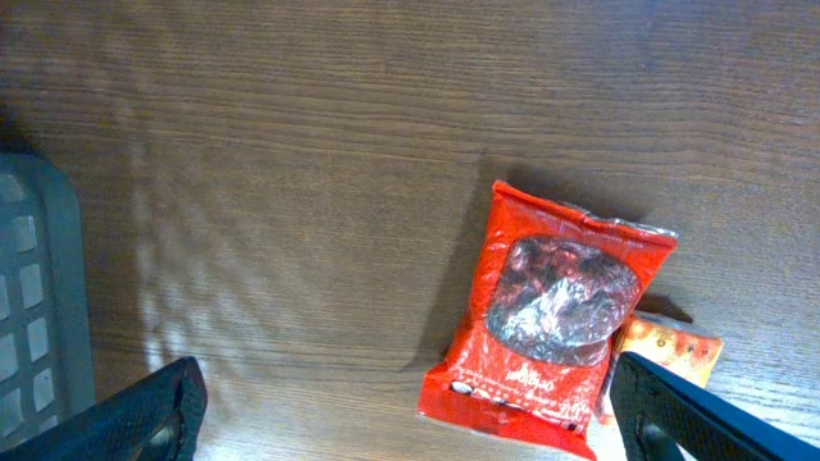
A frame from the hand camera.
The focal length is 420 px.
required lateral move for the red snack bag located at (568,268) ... right
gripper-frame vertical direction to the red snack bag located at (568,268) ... down
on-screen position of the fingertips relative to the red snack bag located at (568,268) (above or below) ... below
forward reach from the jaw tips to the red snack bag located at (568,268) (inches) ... 5.5
